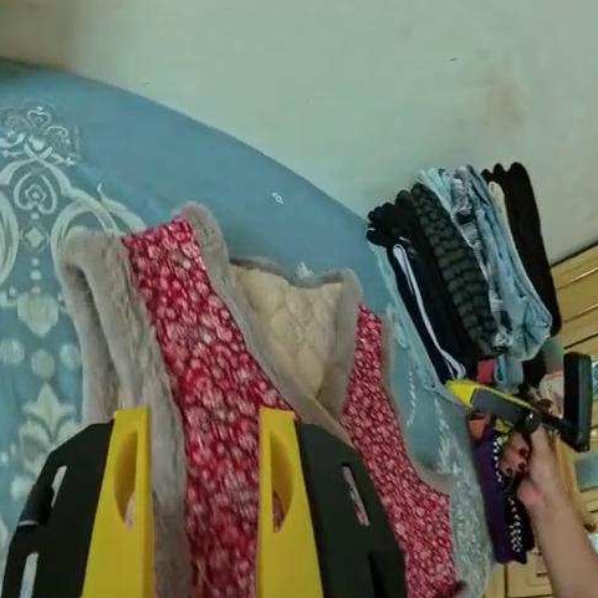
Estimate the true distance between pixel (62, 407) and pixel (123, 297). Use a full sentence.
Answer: The actual distance between pixel (62, 407) and pixel (123, 297) is close to 9.8 centimeters.
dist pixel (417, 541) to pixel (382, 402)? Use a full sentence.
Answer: Pixel (382, 402) lies at a distance from pixel (417, 541) of about 21.9 centimeters.
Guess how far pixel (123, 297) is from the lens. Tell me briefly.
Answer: The distance between the lens and pixel (123, 297) is 24.9 centimeters.
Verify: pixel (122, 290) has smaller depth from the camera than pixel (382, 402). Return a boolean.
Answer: True
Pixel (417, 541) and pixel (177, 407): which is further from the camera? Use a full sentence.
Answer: Given pixel (417, 541) and pixel (177, 407), the farther one from the lens is pixel (417, 541).
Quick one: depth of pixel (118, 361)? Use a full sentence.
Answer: The estimated depth of pixel (118, 361) from the camera is 23.6 centimeters.
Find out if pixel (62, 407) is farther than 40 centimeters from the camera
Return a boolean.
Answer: False
